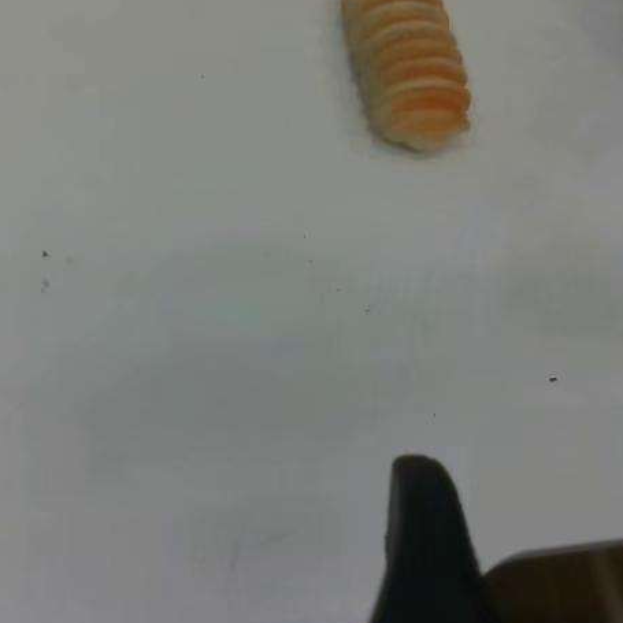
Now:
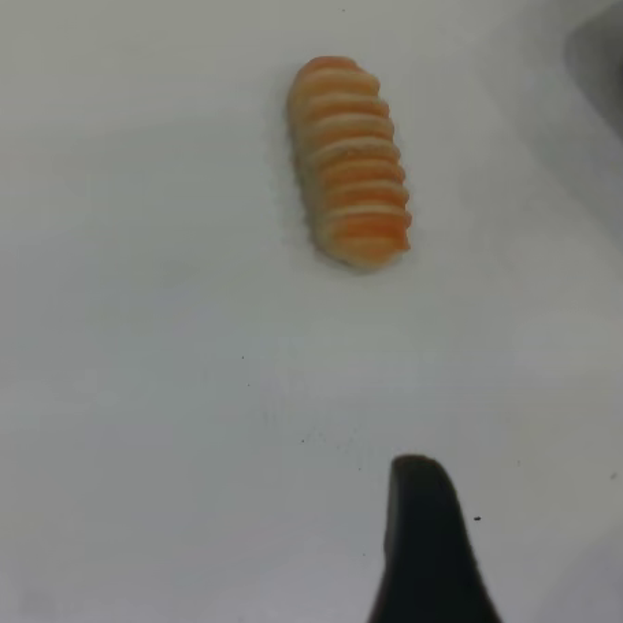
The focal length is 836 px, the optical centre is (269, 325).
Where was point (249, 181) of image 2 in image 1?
[306, 79]
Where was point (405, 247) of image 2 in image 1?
[466, 125]
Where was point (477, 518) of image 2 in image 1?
[550, 379]
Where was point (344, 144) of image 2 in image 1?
[398, 27]
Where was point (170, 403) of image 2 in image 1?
[234, 278]
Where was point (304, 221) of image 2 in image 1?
[362, 112]
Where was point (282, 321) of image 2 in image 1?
[343, 202]
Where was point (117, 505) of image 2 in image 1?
[185, 370]
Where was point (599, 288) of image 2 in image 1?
out of view
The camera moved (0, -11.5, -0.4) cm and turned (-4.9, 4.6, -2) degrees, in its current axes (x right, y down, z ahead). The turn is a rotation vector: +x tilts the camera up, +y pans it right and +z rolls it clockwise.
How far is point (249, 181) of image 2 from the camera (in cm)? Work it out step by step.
Match in image 1: (306, 79)
Lens distortion: small
Without the rotation = (306, 79) rotated by (4.9, -4.6, 2) degrees = (249, 0)
Shift in y = 0 - 181 = -181 px
Pixels from centre = 0 - 325 = -325 px
Depth = (focal length * move down - pixels from centre * move ahead) / shift = (836 * (-11.5) - (-325) * (-0.4)) / (-181) = (-9614 - 130) / (-181) = -9744 / (-181) = 53.8 cm
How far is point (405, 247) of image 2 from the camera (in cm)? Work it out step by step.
Match in image 1: (466, 125)
Lens distortion: small
Without the rotation = (466, 125) rotated by (4.9, -4.6, 2) degrees = (408, 57)
Shift in y = 57 - 247 = -190 px
Pixels from centre = 57 - 325 = -268 px
Depth = (focal length * move down - pixels from centre * move ahead) / shift = (836 * (-11.5) - (-268) * (-0.4)) / (-190) = (-9614 - 107.2) / (-190) = -9721.2 / (-190) = 51.2 cm
